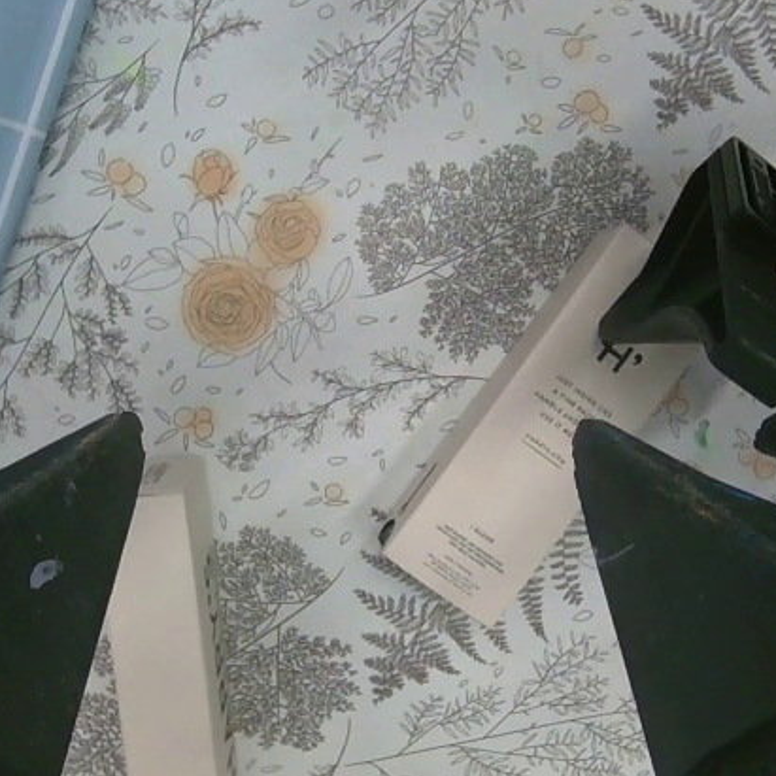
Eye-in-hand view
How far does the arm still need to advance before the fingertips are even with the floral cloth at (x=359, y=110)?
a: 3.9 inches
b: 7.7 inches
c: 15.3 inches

b: 7.7 inches

